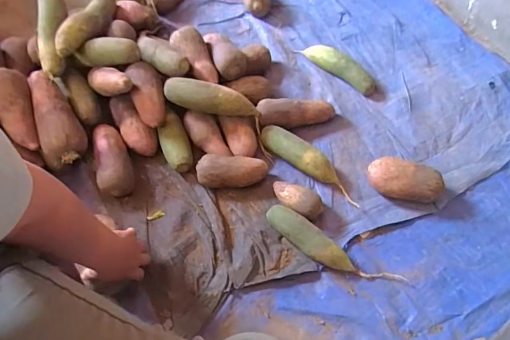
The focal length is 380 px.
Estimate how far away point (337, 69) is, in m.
0.924
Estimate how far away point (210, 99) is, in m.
0.783
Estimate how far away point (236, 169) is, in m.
0.765
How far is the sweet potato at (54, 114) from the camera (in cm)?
74.2
